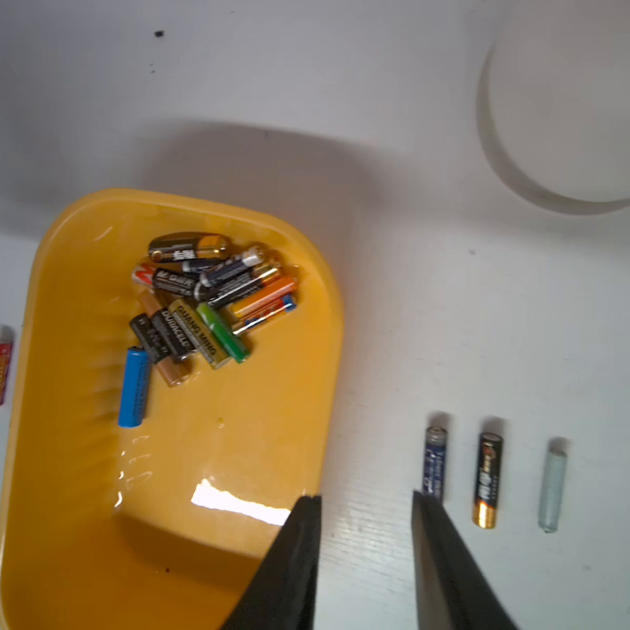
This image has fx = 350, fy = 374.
State the distance between the gripper fingertips and the single blue battery at 133,388. Use centimetres. Just the number.
20.2
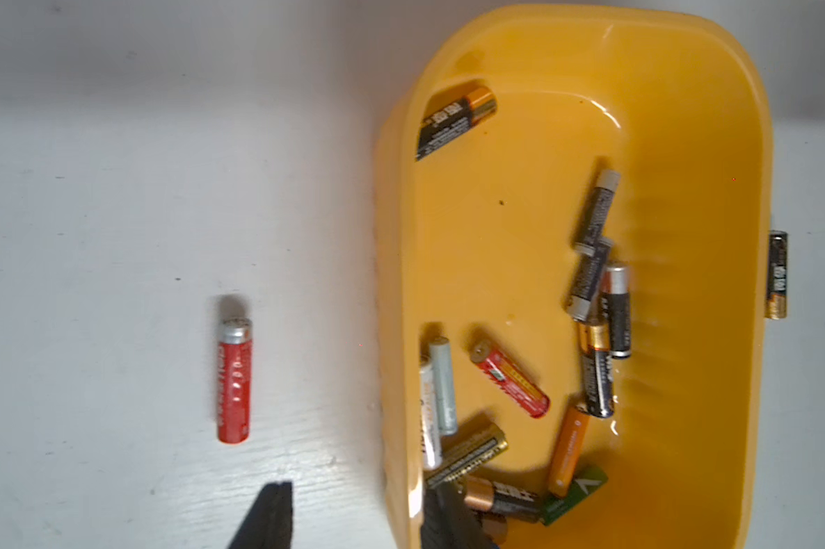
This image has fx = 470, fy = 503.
State the distance between the gripper fingertips and the yellow storage box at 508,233. Use centimetres. Just the number.
16.2
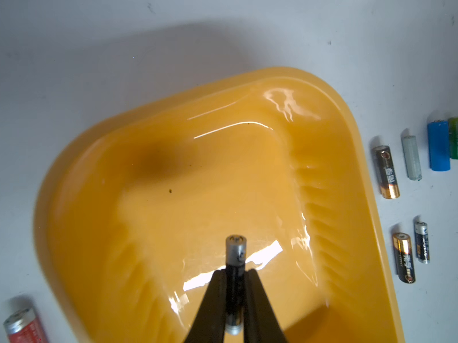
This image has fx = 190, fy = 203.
State the distance between the gripper fingertips and the half-hidden battery at 235,250. Use centimetres. Just the number.
1.9
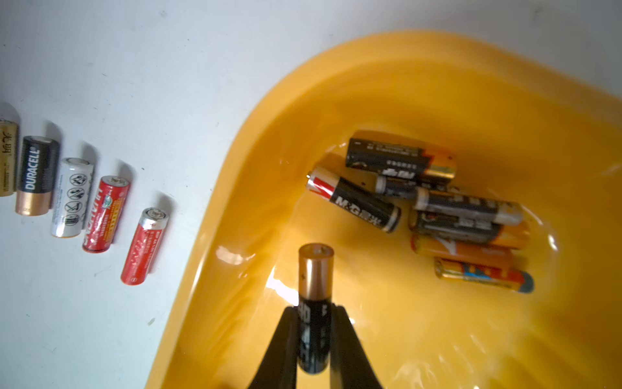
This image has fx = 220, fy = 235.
State the distance between the gripper fingertips and the black-and-copper battery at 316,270. Use centimetres. Just the number.
3.0
